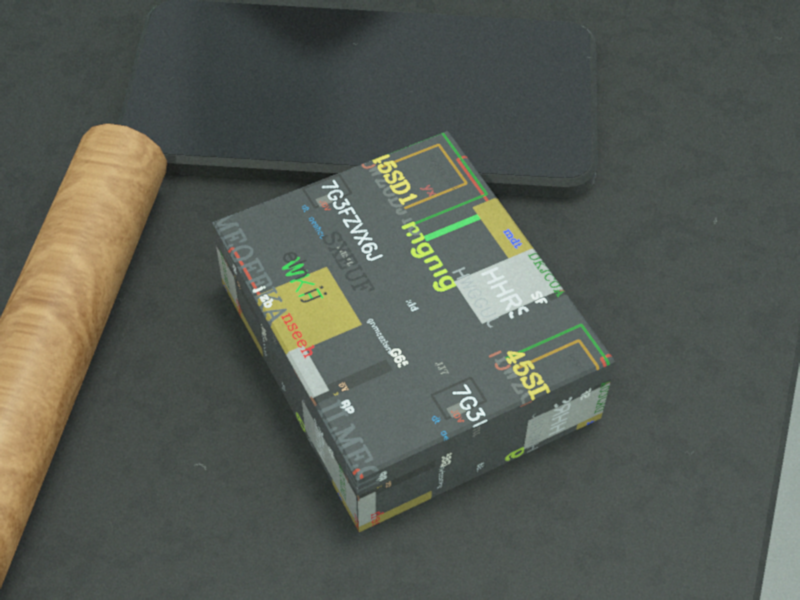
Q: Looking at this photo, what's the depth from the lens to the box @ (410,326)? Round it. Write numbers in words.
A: thirty-three centimetres
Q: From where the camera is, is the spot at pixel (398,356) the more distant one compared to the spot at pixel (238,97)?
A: nope
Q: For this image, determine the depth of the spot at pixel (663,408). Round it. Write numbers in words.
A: thirty-five centimetres
